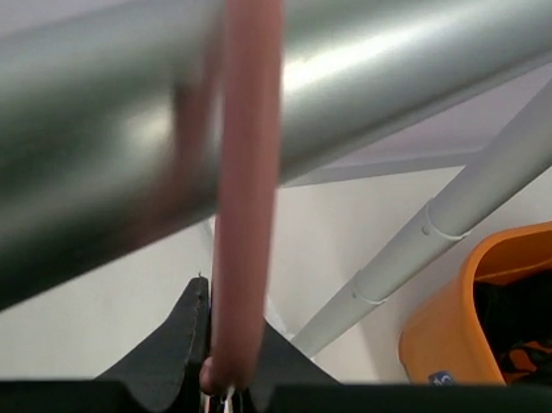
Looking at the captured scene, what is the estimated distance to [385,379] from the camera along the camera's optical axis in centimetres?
54.7

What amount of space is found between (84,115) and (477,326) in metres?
0.412

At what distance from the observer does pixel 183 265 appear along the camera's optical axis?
0.553m

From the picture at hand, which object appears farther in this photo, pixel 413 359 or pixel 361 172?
pixel 361 172

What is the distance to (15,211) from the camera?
0.059 meters

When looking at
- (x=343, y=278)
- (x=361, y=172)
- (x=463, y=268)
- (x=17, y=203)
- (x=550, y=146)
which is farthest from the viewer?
(x=361, y=172)

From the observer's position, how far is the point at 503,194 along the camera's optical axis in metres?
0.198

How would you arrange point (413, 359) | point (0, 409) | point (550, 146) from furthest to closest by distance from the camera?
point (413, 359)
point (550, 146)
point (0, 409)

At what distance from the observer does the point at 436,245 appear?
237mm

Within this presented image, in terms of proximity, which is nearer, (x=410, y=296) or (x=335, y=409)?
(x=335, y=409)

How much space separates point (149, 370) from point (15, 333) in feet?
1.537

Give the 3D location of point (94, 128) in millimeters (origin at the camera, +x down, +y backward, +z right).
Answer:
(-10, -61, -22)

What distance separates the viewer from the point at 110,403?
0.032 m

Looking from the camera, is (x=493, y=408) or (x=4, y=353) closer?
(x=493, y=408)

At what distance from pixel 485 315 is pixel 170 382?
1.483 feet

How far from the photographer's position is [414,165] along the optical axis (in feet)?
2.321

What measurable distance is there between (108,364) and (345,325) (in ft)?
0.868

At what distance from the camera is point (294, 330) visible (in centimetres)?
55.0

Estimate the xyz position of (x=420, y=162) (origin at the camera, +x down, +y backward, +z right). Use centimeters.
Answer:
(-5.9, -71.3, 19.3)

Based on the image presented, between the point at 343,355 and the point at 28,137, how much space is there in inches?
20.77

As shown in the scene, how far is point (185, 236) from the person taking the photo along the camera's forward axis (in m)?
0.570

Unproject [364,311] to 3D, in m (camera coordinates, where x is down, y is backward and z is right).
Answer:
(0.064, -0.316, 0.053)

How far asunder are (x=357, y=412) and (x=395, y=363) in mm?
561
